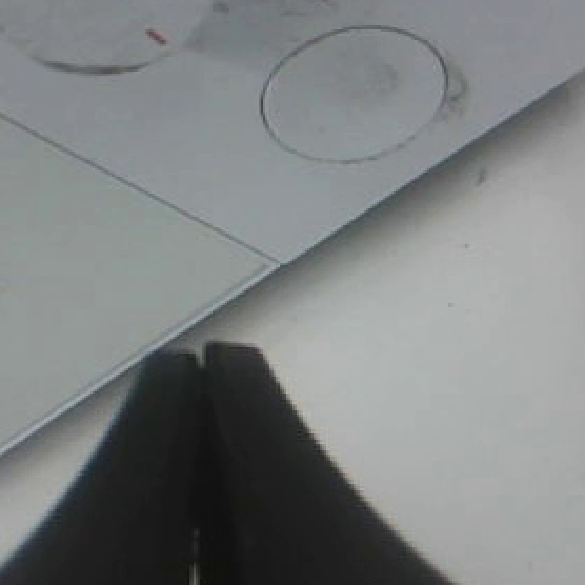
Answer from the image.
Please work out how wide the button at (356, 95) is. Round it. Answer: About 3 cm across.
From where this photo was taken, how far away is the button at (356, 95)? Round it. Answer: I'd estimate 20 cm.
